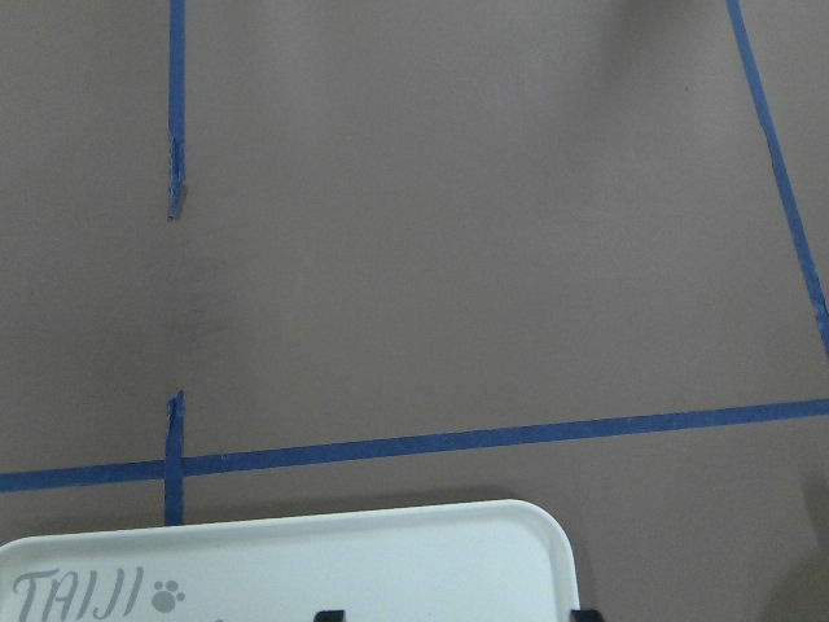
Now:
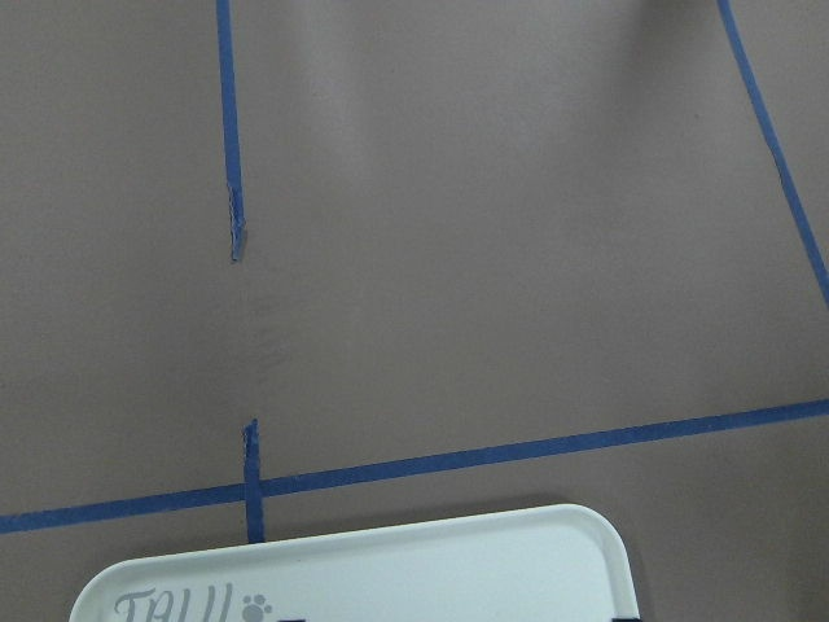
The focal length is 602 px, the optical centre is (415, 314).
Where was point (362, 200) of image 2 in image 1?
[315, 160]
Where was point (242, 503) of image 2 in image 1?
[161, 481]
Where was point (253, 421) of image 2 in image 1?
[179, 393]
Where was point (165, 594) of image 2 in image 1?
[69, 574]
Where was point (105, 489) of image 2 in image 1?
[13, 458]
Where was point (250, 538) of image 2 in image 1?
[167, 519]
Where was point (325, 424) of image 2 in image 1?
[258, 400]
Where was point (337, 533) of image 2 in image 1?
[261, 518]
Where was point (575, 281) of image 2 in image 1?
[541, 260]
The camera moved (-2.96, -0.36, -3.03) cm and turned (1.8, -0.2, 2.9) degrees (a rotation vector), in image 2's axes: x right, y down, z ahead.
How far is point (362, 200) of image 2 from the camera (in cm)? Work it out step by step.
Match in image 1: (315, 160)
Lens distortion: small
With the camera's turn undone = (315, 160) rotated by (-1.8, 0.2, -2.9) degrees = (311, 185)
Parallax in x = 311 - 362 = -51 px
Pixels from centre = 311 - 415 = -104 px
Depth = (focal length × move right - pixels from centre × move ahead) / parallax = (602 × (-2.96) - (-104) × (-3.03)) / (-51) = (-1781.92 - 315.12) / (-51) = -2097.04 / (-51) = 41.1 cm
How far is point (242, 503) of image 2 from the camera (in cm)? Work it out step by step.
Match in image 1: (161, 481)
Lens distortion: small
With the camera's turn undone = (161, 481) rotated by (-1.8, 0.2, -2.9) degrees = (170, 514)
Parallax in x = 170 - 242 = -72 px
Pixels from centre = 170 - 415 = -245 px
Depth = (focal length × move right - pixels from centre × move ahead) / parallax = (602 × (-2.96) - (-245) × (-3.03)) / (-72) = (-1781.92 - 742.35) / (-72) = -2524.27 / (-72) = 35.1 cm
